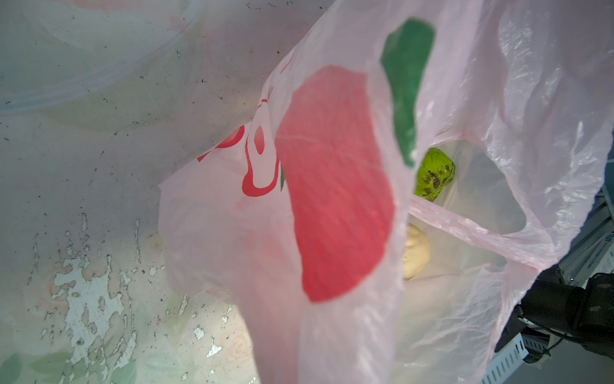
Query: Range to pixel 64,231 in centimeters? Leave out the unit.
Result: 21.0
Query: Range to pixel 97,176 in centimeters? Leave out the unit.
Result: 22.0
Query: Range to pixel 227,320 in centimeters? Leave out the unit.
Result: 24.5
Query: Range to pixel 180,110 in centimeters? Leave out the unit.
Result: 24.4
